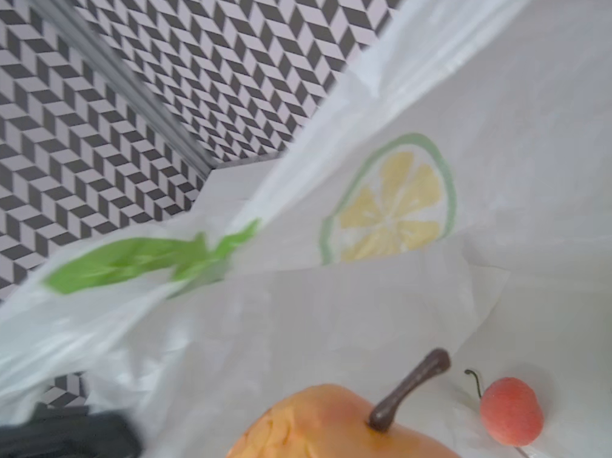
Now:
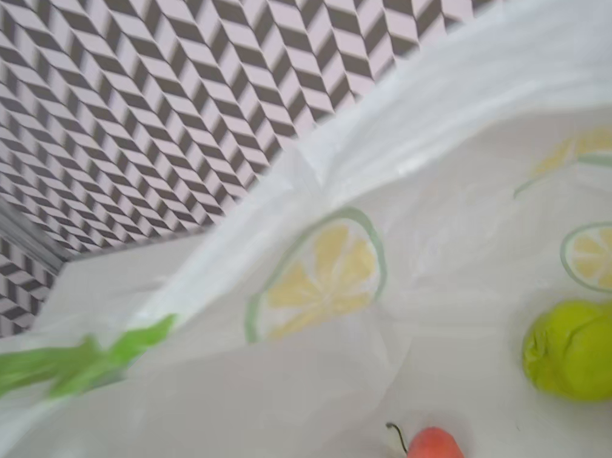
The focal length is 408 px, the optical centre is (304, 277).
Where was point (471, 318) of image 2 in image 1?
[580, 269]
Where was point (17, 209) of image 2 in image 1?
[160, 101]
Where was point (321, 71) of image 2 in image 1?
out of view
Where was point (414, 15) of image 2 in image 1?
out of view
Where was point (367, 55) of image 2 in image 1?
out of view
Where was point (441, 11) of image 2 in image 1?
out of view
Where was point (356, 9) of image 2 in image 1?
out of view
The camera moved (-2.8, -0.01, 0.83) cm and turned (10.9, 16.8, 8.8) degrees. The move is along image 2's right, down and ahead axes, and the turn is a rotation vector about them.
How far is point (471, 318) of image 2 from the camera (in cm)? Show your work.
Match in image 1: (580, 269)
Lens distortion: small
Without the rotation = (580, 269) rotated by (-10.9, -16.8, -8.8) degrees = (434, 315)
Disparity in x = 434 - 471 = -37 px
Pixels from centre = 434 - 304 = 130 px
Depth = (focal length * move right - pixels from centre * move ahead) / disparity = (408 * (-2.8) - 130 * 0.83) / (-37) = (-1142.4 - 107.9) / (-37) = -1250.3 / (-37) = 33.8 cm
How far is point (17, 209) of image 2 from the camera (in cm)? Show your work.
Match in image 1: (160, 101)
Lens distortion: small, but non-square pixels can throw off triangulation
Estimated depth: about 61.2 cm
